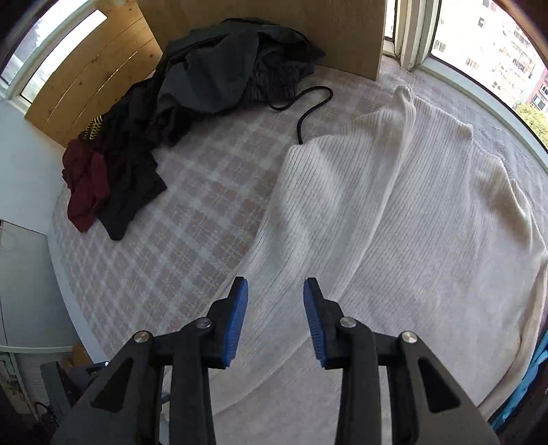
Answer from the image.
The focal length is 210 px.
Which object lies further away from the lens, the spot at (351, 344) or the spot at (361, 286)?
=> spot at (361, 286)
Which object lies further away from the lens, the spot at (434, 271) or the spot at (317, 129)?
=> spot at (317, 129)
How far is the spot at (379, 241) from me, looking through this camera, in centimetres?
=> 19.3
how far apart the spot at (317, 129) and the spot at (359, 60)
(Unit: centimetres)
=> 13.9
